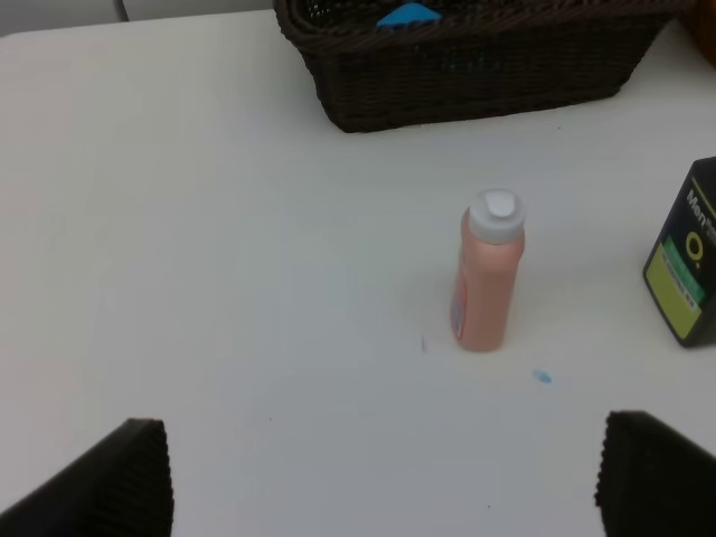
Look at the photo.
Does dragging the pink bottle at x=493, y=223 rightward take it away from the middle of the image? Yes
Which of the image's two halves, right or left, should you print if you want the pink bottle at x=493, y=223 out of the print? Left
